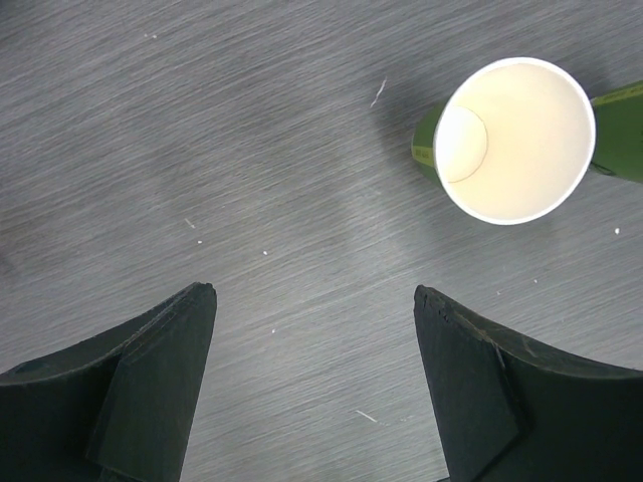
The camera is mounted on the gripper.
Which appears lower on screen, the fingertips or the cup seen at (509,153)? The fingertips
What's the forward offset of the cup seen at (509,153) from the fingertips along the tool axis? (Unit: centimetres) 15.0
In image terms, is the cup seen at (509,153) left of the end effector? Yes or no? No
